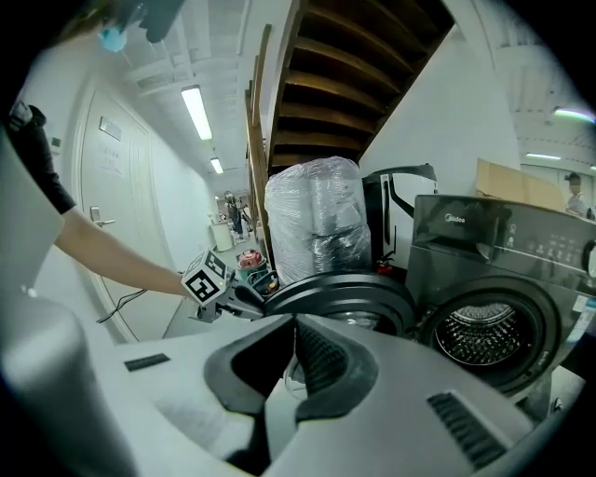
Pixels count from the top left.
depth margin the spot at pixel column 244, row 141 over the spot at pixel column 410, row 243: 1.7 metres
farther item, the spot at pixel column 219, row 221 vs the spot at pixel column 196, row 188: the spot at pixel column 219, row 221
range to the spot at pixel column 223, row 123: 1.8 metres
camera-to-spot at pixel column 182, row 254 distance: 1.6 metres
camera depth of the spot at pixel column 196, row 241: 2.3 metres
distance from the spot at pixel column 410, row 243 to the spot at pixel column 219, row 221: 4.2 metres
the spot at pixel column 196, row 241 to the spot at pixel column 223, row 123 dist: 2.2 metres
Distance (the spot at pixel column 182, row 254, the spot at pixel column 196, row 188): 1.9 metres
